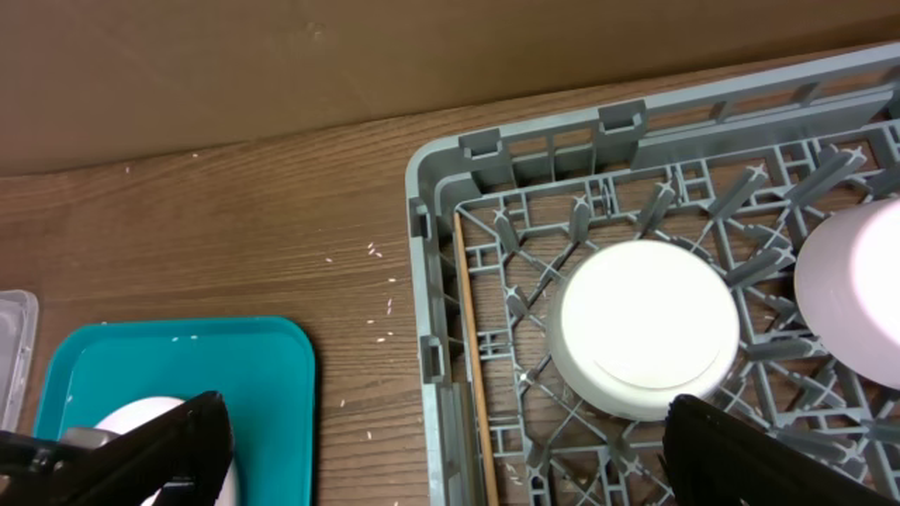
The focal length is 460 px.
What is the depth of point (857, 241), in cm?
25.1
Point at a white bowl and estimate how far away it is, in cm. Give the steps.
Position in the image: (641, 318)
Endpoints: (592, 404), (695, 257)
Size in the image = √((695 − 592)² + (404 − 257)²) = 179 px
Actual size ≈ 11.0 cm
Depth = focal length × actual size ÷ size in the image = 460 × 11.0 ÷ 179 = 28.3 cm
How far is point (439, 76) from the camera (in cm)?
40.1
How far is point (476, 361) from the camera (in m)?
0.36
